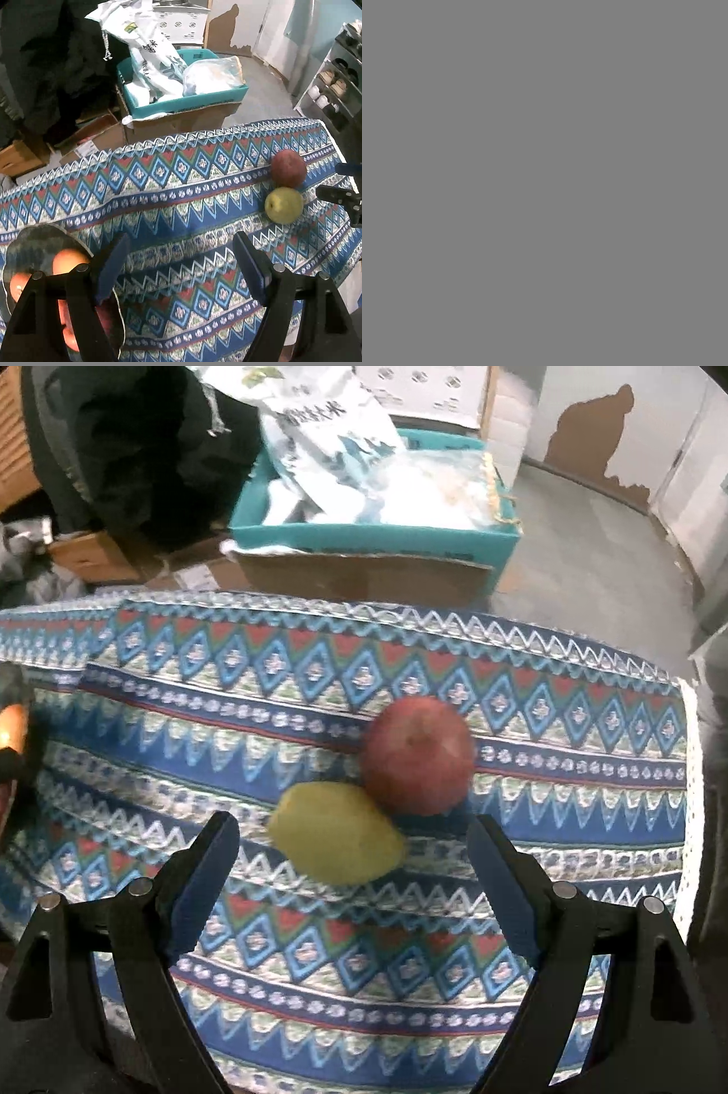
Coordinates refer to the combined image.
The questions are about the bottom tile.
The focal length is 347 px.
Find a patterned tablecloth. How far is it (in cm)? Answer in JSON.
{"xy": [267, 730], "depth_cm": 25.5}
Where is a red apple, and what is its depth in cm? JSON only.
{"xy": [421, 755], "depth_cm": 18.7}
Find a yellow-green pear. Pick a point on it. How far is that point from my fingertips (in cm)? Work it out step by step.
Where the fingertips would meet: pixel (355, 823), depth ~ 12.9 cm
Yellow-green pear: pixel (337, 840), depth ~ 18.2 cm
Ahead = object depth - fingertip depth = 18.2 - 12.9 = 5.3 cm
Right of the fingertips ~ -1.0 cm
Down from the fingertips ~ 2.4 cm
Total distance = sqrt(ahead**2 + right**2 + down**2) = sqrt(5.3**2 + (-1.0)**2 + 2.4**2) = 5.9 cm
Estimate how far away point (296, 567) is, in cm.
40.6
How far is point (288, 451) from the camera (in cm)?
33.8
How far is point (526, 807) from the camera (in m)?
0.23
